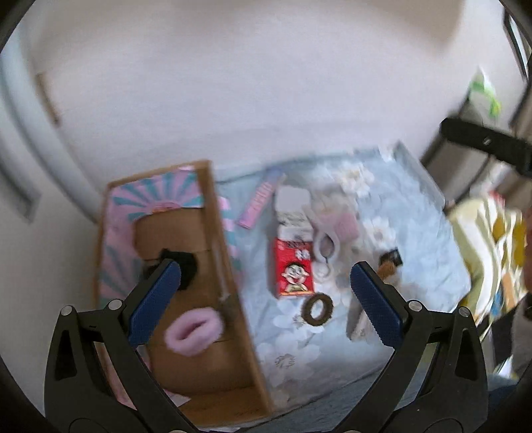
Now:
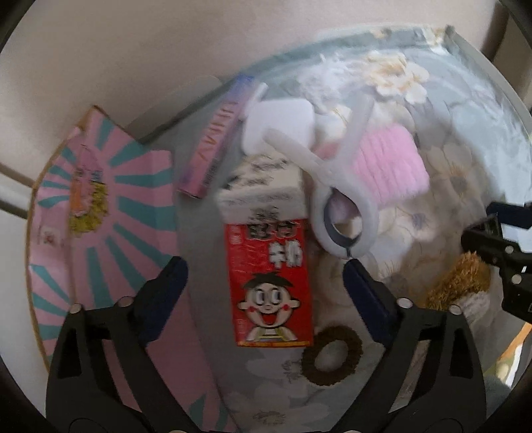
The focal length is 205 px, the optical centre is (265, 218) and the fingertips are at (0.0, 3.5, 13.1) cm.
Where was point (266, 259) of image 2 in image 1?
[294, 255]
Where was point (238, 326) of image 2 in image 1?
[281, 284]
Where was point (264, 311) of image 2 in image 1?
[294, 277]
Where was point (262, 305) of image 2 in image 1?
[293, 274]
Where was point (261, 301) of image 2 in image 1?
[293, 273]
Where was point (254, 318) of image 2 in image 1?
[289, 280]
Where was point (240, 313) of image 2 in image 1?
[282, 278]
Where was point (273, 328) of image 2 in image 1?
[298, 284]
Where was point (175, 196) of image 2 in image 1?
[234, 226]
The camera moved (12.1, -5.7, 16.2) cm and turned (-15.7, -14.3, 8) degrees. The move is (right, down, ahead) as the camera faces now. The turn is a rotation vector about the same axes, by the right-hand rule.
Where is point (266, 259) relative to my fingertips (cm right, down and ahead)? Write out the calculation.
In image 1: (294, 255)
Lens distortion: small
With the camera's turn undone = (294, 255) rotated by (15.7, 14.3, -8) degrees = (350, 190)
Parallax in x = 350 - 266 = 84 px
Pixels from centre = 350 - 265 = 85 px
Depth = (focal length × move right - pixels from centre × move ahead) / parallax = (205 × 12.1 - 85 × 16.2) / 84 = (2480.5 - 1377) / 84 = 1103.5 / 84 = 13.1 cm
Right of the camera = (x - centre x) × depth / focal length = (266 - 265) × 13.1 / 205 = 0.1 cm
Down from the camera = (y - centre y) × depth / focal length = (259 - 218) × 13.1 / 205 = 2.6 cm
Offset = (right, down, depth) - fingertips = (0.1, 2.6, 13.1) - (0.0, 3.5, 13.1) = (0.1, -0.9, 0.0) cm
Between the fingers? yes
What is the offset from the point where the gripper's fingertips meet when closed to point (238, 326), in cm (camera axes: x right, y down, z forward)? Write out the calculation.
In image 1: (281, 284)
Lens distortion: large, but it has little effect on this depth
With the camera's turn undone = (281, 284) rotated by (15.7, 14.3, -8) degrees = (338, 221)
Parallax in y = 221 - 326 = -105 px
Pixels from centre = 221 - 218 = 3 px
Depth = (focal length × move down - pixels from centre × move ahead) / parallax = (205 × (-5.7) - 3 × 16.2) / (-105) = (-1168.5 - 48.6) / (-105) = -1217.1 / (-105) = 11.6 cm
Right of the camera ≈ -1.7 cm
Down from the camera ≈ 6.8 cm
Offset = (right, down, depth) - fingertips = (-1.7, 6.8, 11.6) - (0.0, 3.5, 13.1) = (-1.7, 3.3, -1.5) cm
Between the fingers? no
